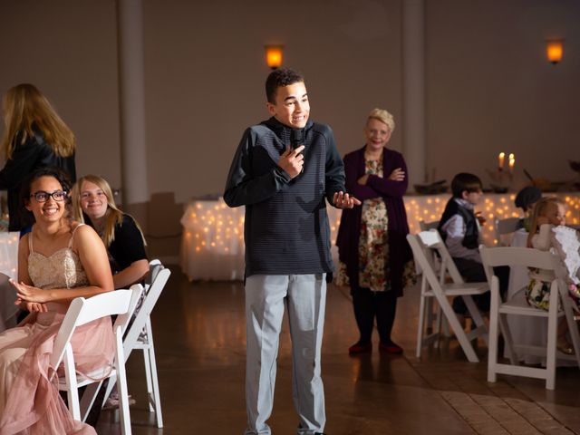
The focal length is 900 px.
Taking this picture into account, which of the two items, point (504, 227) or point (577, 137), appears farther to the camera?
point (577, 137)

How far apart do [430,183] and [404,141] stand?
627 millimetres

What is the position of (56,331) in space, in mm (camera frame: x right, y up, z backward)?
(-898, -438, -3459)

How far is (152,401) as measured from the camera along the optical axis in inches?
171

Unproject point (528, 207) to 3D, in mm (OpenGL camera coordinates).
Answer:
(1749, 76, -6582)

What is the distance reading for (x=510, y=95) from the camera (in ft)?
36.2

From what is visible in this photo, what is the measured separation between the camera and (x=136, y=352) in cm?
579

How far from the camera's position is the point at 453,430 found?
159 inches

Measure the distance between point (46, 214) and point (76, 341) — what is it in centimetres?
57

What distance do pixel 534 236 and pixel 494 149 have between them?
617 cm

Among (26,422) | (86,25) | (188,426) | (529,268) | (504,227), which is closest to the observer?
(26,422)

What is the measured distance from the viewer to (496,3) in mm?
10922

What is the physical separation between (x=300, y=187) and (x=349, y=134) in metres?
7.67

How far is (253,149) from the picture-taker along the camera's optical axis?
3496 mm

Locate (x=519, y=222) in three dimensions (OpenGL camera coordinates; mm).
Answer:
(1744, -38, -6824)

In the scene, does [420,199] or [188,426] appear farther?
[420,199]

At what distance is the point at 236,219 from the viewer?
902cm

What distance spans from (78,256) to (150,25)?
7.66 metres

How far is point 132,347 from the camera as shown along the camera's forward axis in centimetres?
398

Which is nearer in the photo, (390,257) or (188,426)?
(188,426)

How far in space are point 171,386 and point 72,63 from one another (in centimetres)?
696

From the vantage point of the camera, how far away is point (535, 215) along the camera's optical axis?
16.9 feet

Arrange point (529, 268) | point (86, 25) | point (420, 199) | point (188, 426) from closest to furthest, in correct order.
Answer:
1. point (188, 426)
2. point (529, 268)
3. point (420, 199)
4. point (86, 25)
